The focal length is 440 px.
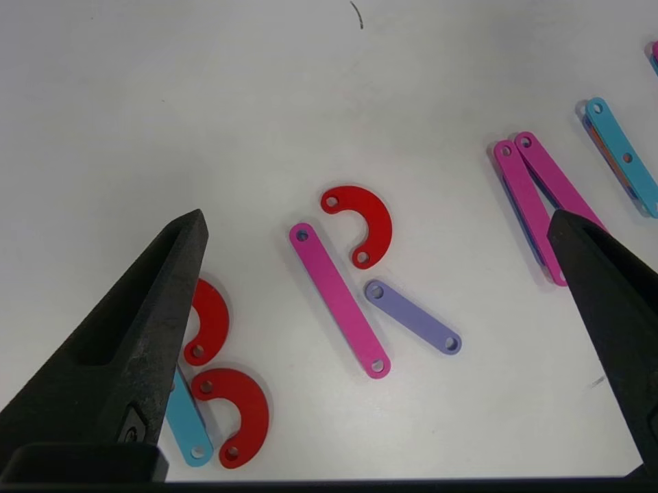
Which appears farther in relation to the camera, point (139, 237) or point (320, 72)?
point (320, 72)

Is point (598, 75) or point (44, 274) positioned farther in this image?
point (598, 75)

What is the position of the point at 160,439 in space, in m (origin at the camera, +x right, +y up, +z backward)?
(-0.121, -0.140, -0.323)

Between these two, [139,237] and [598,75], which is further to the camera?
[598,75]

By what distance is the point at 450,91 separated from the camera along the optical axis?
1.236 feet

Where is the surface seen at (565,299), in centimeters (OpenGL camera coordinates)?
(19.7, -4.4, -36.0)

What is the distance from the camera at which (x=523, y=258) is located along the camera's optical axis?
1.188 feet

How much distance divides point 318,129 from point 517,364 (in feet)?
0.822

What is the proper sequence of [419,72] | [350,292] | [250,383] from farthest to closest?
[419,72] > [350,292] > [250,383]

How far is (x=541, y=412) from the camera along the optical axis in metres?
0.346

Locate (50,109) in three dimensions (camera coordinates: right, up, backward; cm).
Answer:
(-21.7, 10.7, -35.0)

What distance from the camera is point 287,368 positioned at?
0.337 metres

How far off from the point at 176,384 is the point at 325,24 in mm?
313

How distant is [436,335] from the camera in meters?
0.344

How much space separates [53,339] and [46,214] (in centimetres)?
9.4

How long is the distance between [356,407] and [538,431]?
14.8 cm

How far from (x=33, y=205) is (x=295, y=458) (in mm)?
274

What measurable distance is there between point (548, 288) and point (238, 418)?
0.268 meters

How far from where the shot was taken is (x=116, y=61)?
1.180ft

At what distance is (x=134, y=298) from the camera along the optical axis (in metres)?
0.093

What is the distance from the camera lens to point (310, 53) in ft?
1.220

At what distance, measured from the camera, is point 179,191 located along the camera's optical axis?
0.349 m

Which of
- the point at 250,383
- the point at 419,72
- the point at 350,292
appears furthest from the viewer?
the point at 419,72
